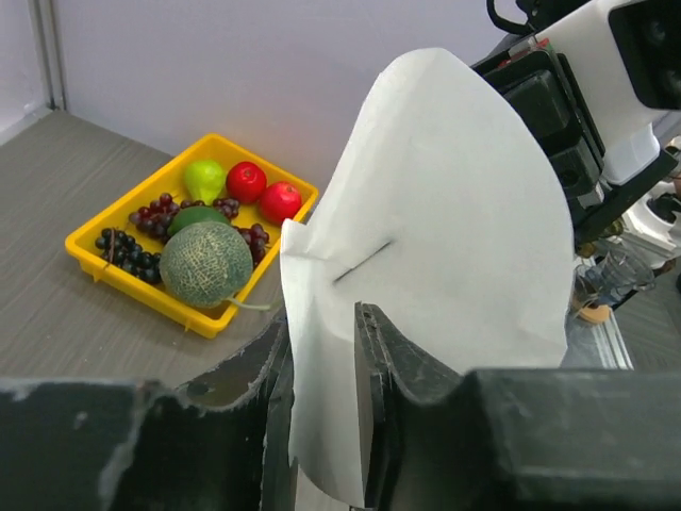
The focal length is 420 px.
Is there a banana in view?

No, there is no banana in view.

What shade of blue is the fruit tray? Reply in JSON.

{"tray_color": "yellow", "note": "The tray is not blue."}

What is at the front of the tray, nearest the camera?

It is a round melon with a netted, greenish rind.

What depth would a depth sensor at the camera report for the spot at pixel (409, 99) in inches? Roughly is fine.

6 inches

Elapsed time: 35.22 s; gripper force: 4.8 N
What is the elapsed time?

35.22 s

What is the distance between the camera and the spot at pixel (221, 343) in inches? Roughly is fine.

24 inches

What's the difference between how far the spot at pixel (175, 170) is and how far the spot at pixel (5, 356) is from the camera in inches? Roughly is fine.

9 inches

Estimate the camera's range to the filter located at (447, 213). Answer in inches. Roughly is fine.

7 inches

